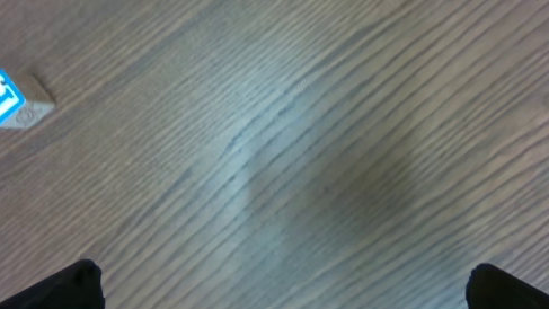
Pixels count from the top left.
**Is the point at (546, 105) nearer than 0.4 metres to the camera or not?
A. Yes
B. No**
A

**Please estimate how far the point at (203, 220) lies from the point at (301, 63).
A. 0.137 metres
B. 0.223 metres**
A

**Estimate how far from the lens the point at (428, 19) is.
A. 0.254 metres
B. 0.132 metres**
A

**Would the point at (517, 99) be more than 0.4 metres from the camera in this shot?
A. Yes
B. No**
B

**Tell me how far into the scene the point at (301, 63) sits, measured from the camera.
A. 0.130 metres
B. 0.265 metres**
B

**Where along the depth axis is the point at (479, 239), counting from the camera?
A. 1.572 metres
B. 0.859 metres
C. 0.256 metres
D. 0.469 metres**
C

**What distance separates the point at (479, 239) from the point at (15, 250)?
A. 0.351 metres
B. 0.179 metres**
A

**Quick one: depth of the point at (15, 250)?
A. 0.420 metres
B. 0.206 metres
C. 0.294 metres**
C

